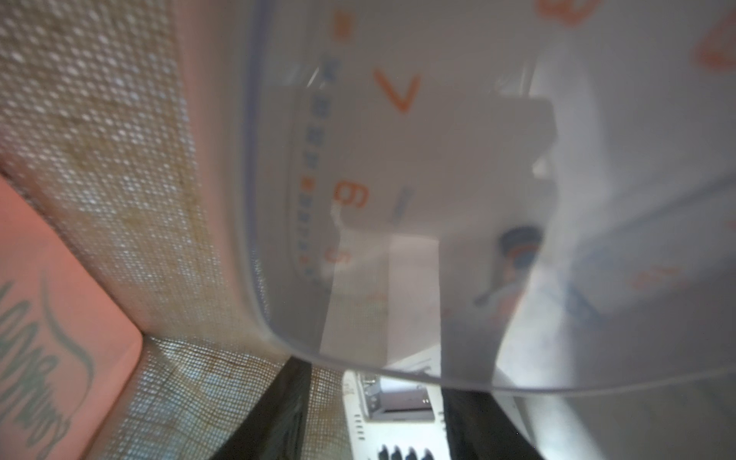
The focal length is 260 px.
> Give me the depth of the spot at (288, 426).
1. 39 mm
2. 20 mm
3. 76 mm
3. 76 mm
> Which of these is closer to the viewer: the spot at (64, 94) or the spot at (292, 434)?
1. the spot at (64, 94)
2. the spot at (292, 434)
1. the spot at (64, 94)
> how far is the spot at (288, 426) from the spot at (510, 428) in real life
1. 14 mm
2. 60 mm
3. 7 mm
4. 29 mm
2. 60 mm
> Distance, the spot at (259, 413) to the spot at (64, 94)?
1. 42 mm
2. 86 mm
2. 86 mm
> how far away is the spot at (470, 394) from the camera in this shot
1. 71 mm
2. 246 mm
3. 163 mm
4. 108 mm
1. 71 mm
